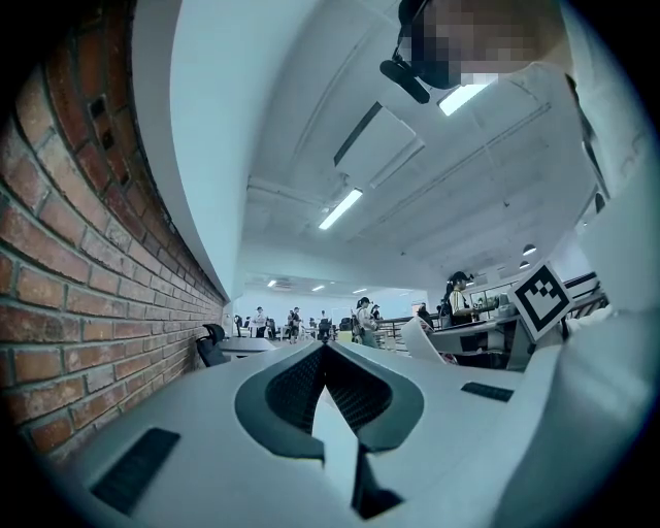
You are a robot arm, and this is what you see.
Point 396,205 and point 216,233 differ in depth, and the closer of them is point 216,233.
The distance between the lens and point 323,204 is 2.47m.
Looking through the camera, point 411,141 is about 1.46m away.
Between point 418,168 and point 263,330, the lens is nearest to point 418,168.
